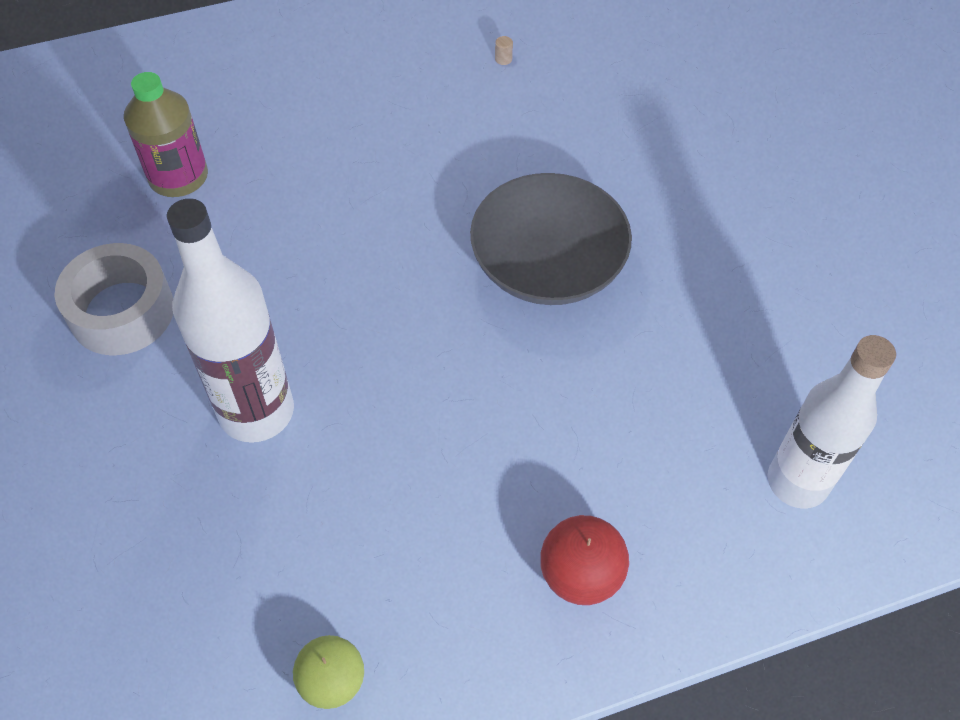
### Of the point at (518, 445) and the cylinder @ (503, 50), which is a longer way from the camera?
the cylinder @ (503, 50)

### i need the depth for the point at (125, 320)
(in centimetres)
The point at (125, 320) sits about 105.6 centimetres away.

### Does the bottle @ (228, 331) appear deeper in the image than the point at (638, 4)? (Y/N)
N

